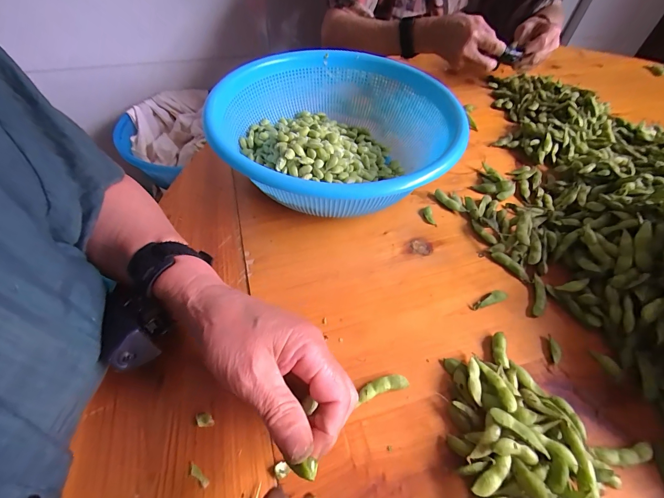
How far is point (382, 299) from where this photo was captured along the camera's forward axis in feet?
1.043

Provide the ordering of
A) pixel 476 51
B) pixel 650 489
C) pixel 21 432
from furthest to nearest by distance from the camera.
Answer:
pixel 476 51 > pixel 650 489 > pixel 21 432

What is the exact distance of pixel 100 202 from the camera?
26.7 centimetres

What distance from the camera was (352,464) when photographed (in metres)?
0.234

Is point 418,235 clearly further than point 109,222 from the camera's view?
Yes

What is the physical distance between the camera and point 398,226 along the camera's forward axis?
1.244 feet

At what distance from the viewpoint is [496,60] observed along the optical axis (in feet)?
1.818

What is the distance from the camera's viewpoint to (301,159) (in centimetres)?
34.4

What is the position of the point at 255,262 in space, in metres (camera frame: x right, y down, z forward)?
(-0.081, 0.014, 0.339)

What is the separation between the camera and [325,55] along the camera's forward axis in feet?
1.426

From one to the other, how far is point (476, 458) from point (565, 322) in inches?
6.87

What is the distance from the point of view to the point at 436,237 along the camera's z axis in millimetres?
370

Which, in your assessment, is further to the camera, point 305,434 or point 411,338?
point 411,338

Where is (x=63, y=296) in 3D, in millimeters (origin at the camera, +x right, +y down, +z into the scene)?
(-174, 31, 210)

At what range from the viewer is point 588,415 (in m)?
0.262

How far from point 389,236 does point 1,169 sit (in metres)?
0.317

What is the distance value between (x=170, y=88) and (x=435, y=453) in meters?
1.223

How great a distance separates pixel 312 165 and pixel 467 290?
0.209 m

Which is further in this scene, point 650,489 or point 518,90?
point 518,90

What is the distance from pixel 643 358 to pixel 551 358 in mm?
82

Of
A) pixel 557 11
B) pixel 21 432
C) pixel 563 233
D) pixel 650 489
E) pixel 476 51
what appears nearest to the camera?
pixel 21 432

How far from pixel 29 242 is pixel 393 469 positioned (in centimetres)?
28.2

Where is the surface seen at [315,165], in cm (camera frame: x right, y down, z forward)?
(-1.7, -9.0, 34.5)
